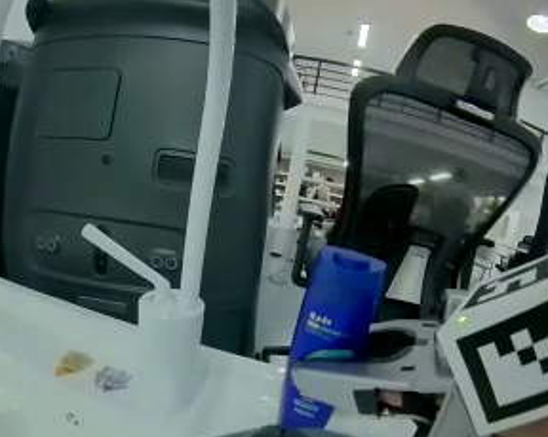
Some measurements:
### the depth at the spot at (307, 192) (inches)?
207.1 in

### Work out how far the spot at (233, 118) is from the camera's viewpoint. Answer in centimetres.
48.2 cm

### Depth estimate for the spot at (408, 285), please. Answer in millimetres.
716 mm

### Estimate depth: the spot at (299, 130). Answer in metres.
5.273 m

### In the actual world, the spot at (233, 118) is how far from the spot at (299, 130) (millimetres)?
5032 mm

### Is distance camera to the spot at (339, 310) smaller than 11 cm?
No

